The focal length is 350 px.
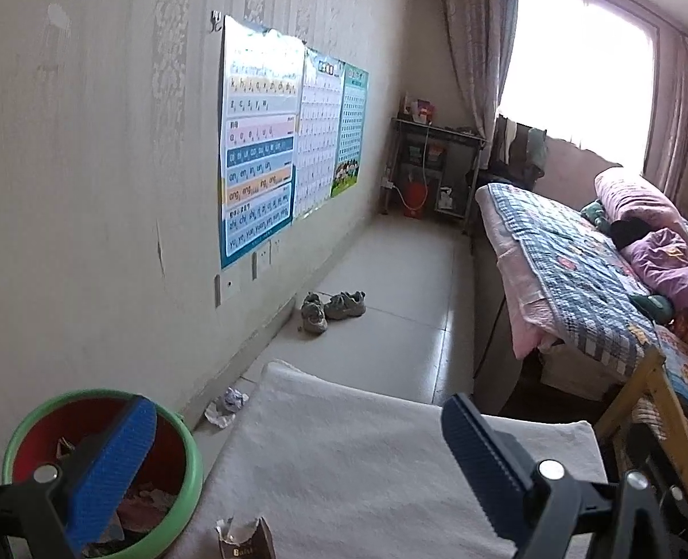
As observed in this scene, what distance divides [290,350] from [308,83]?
0.882 m

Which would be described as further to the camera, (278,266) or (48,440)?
(278,266)

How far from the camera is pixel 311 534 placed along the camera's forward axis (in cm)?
28.2

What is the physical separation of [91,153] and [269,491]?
0.500 m

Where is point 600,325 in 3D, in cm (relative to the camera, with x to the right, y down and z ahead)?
(57.4, 9.1, 62.6)

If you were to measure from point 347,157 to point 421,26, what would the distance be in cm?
175.4

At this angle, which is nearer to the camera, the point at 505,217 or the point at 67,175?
the point at 67,175

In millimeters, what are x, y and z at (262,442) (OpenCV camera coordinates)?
(-91, 190, 371)

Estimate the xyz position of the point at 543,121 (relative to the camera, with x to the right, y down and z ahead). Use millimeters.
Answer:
(1661, -1295, 2346)

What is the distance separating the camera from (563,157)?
239.4 centimetres

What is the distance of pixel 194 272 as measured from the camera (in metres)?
0.716

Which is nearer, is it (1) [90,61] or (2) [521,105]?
(1) [90,61]

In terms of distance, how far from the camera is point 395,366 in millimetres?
1187

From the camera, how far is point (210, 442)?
2.671 feet

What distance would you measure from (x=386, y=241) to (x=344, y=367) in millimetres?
1171

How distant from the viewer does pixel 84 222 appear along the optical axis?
407 mm

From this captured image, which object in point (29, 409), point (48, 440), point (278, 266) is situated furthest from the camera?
point (278, 266)

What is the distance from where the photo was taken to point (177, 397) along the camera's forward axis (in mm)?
751

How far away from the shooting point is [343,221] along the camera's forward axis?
176.5 centimetres

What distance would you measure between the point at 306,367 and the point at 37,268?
0.886 metres

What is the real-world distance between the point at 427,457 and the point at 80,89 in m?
0.663

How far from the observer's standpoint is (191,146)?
1.945ft

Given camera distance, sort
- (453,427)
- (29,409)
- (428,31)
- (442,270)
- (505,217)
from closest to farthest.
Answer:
(453,427) < (29,409) < (505,217) < (442,270) < (428,31)
